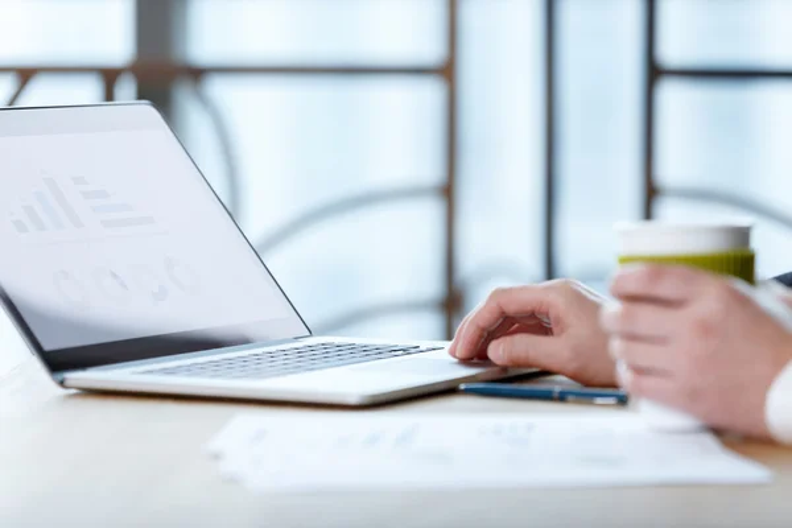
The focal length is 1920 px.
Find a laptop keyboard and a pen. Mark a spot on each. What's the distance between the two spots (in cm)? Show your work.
Laptop keyboard: pixel (288, 362), depth: about 133.3 cm
Pen: pixel (548, 394), depth: about 122.3 cm
Difference across the image: about 17.2 cm
Depth difference = 133.3 - 122.3 = 11.0 cm
Total distance = sqrt(difference across the image^2 + depth difference^2) = sqrt(17.2^2 + 11.0^2) = 20.4 cm
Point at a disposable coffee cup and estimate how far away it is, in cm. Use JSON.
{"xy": [687, 252], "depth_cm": 108.4}
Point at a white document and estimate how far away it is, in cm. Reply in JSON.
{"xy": [469, 453], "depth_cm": 105.1}
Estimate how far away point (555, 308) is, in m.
1.313
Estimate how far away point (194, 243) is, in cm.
146.4
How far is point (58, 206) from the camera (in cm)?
139.5
